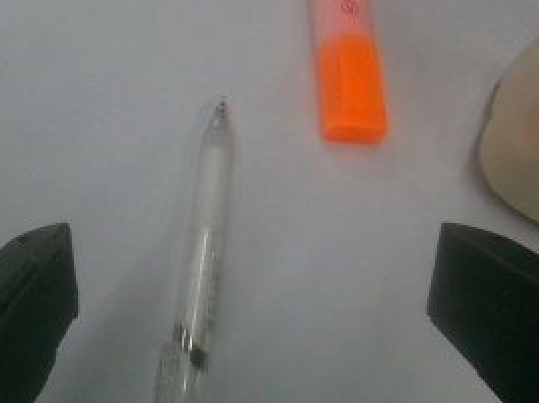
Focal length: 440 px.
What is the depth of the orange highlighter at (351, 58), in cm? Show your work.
Real span: about 2.3 cm
Edge pixels: (315, 62), (375, 57)
Apparent span = sqrt((375 - 315)^2 + (62 - 57)^2) = 60 px
Depth = focal length * real span / apparent span = 440 * 2.3 / 60 = 16.9 cm
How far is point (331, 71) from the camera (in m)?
0.167
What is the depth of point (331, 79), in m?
0.166
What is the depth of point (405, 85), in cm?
18.5
